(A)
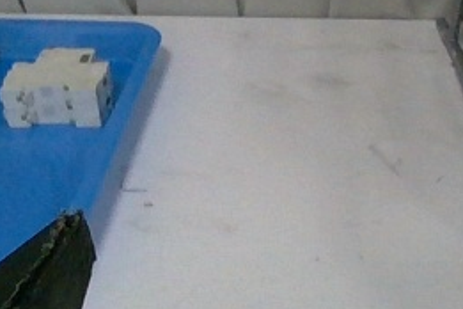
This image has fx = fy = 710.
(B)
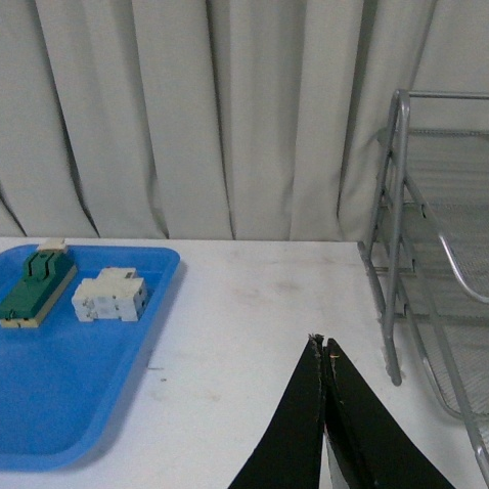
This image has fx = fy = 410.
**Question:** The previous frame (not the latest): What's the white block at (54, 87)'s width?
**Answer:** 85mm

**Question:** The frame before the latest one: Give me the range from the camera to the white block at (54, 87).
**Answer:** 561mm

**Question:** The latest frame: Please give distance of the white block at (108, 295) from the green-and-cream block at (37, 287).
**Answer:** 108mm

